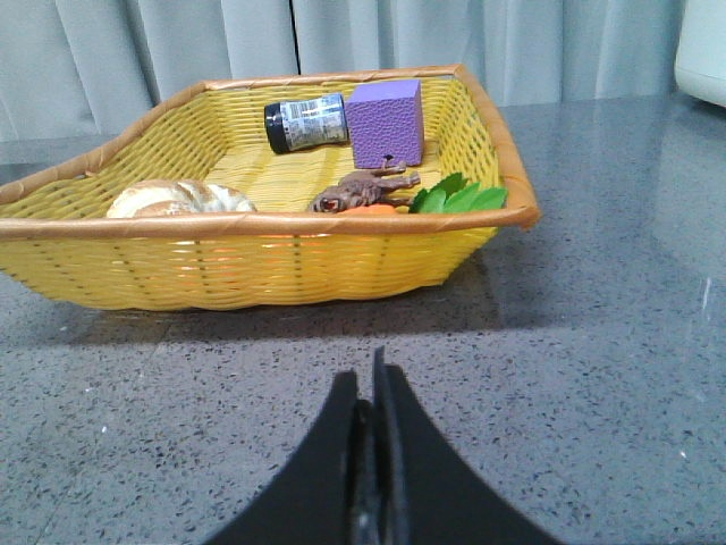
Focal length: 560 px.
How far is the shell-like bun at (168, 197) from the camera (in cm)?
36.0
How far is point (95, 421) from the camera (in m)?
0.242
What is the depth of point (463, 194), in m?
0.299
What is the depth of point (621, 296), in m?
0.299
